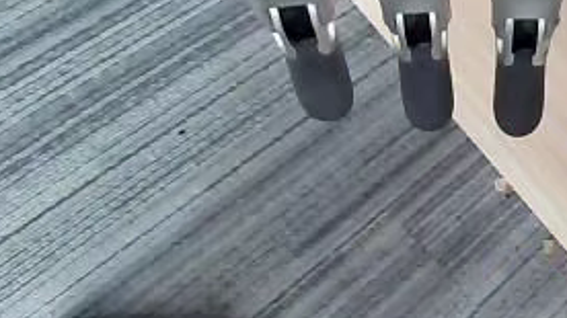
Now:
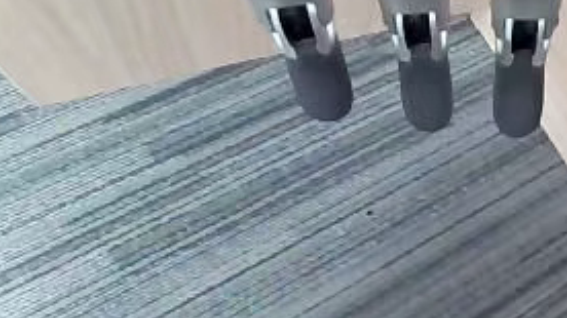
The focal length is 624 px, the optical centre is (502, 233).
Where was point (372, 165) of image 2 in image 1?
[178, 80]
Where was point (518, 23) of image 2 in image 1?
on the gripper
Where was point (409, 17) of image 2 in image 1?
on the gripper
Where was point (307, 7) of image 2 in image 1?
on the gripper
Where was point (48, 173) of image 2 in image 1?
out of view
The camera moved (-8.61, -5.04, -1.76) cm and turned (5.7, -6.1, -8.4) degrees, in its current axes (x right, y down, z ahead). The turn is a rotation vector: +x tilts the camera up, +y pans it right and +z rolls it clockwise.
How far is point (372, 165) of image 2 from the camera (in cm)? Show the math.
Same point in image 1: (178, 80)
Lens distortion: small
Corrected for the turn = (178, 80) rotated by (-5.7, 6.1, 8.4) degrees = (283, 112)
Shift in x = 283 − 372 = -89 px
Pixels from centre = 283 − 502 = -219 px
Depth = (focal length × move right − pixels from centre × move ahead) ÷ shift = (624 × (-8.61) − (-219) × (-1.76)) ÷ (-89) = (-5372.64 − 385.44) ÷ (-89) = -5758.08 ÷ (-89) = 64.7 cm
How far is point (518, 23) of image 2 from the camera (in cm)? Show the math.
Same point in image 1: it moves with the camera, so can't triangulate
Estimated depth ≈ 16.1 cm
